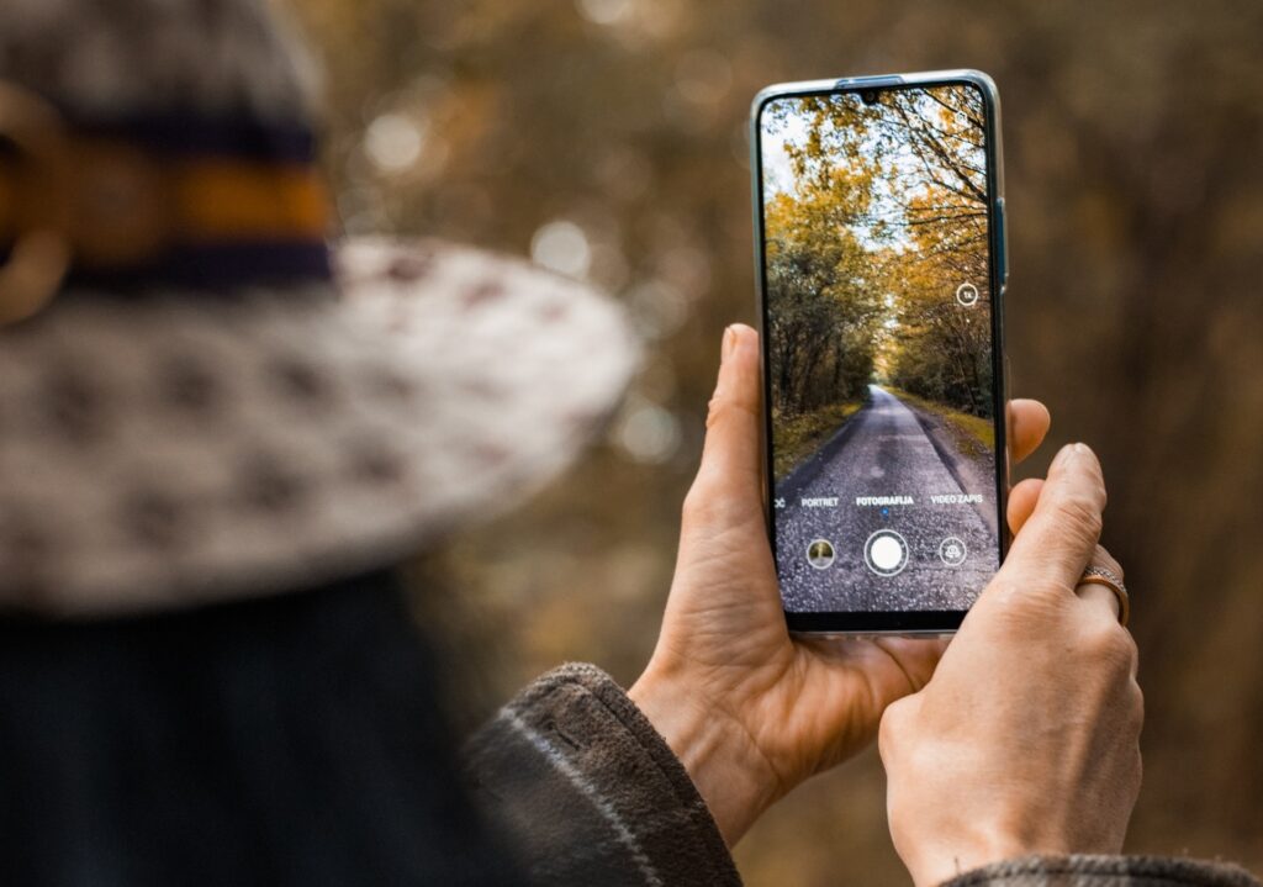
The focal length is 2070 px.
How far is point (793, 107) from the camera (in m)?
0.604
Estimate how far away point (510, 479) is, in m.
0.365
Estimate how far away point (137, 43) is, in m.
0.347
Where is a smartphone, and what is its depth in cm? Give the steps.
Position in the image: (883, 348)
Opposite edges: (880, 79), (887, 632)
Span in pixels = sqrt((887 - 880)^2 + (632 - 79)^2) = 553 px
Actual span: about 15.8 cm
Depth = focal length * actual span / span in pixels = 2070 * 15.8 / 553 = 59.1 cm
